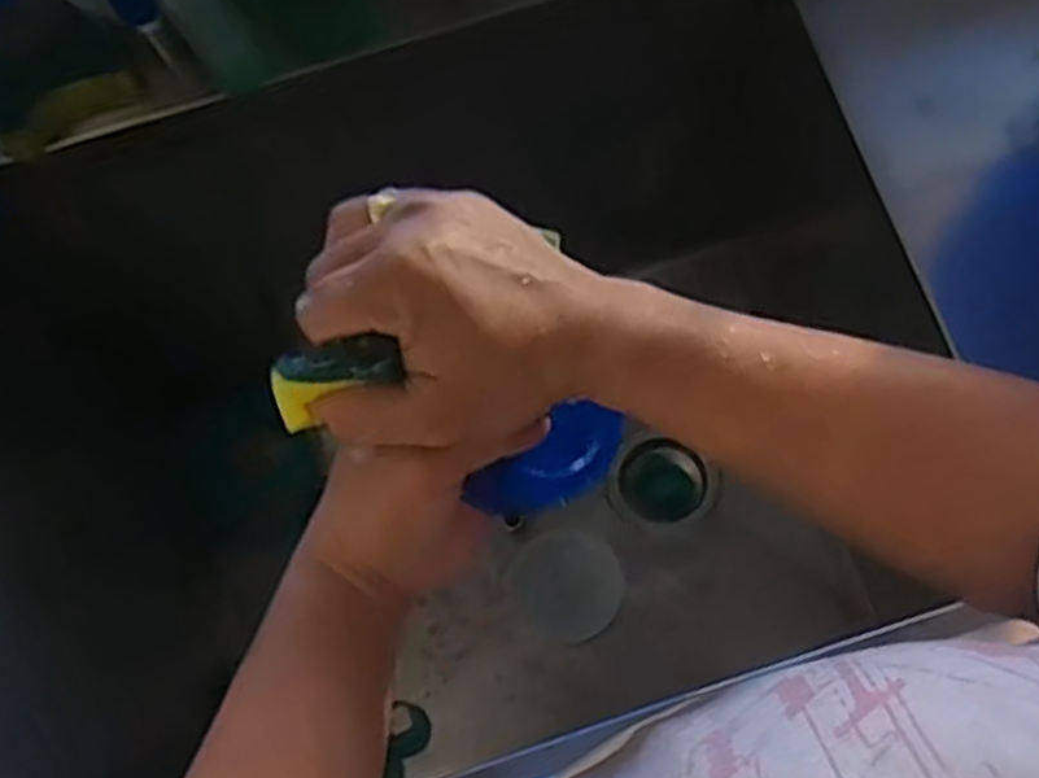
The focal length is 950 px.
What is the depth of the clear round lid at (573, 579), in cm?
91.1
